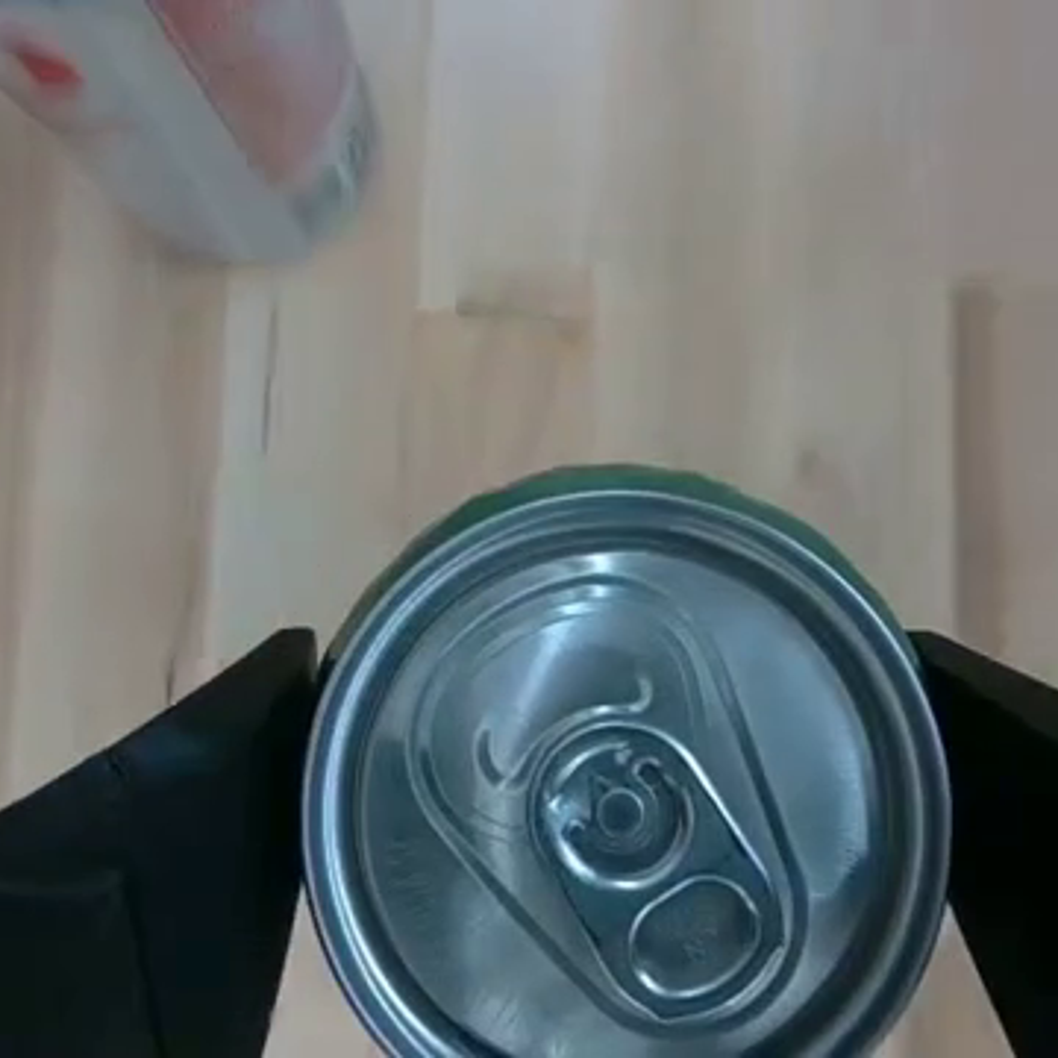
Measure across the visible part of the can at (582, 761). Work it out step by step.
Real size ≈ 5.7 cm
Endpoints: (306, 764), (941, 759)
Apparent size = √((941 − 306)² + (764 − 759)²) = 635 px
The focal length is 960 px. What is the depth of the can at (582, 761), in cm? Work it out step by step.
Depth = focal length × real size / apparent size = 960 × 5.7 / 635 = 8.6 cm
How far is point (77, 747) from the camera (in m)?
0.220
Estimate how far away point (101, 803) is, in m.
0.067
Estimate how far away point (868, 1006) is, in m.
0.085
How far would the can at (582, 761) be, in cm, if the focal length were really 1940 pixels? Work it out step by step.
Depth = focal length × real size / apparent size = 1940 × 5.7 / 635 = 17.4 cm
